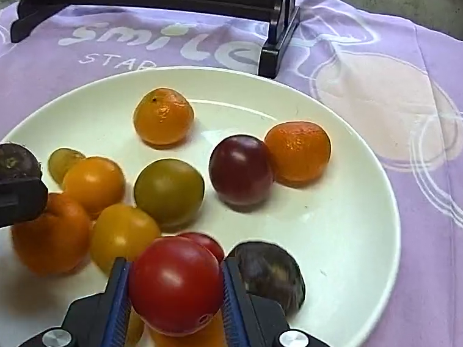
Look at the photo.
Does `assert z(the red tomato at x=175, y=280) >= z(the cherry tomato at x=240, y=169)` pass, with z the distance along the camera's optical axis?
no
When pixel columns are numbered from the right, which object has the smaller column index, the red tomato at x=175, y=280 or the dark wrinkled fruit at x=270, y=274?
the dark wrinkled fruit
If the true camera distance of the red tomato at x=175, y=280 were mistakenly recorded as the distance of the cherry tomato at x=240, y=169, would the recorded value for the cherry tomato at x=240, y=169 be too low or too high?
too low
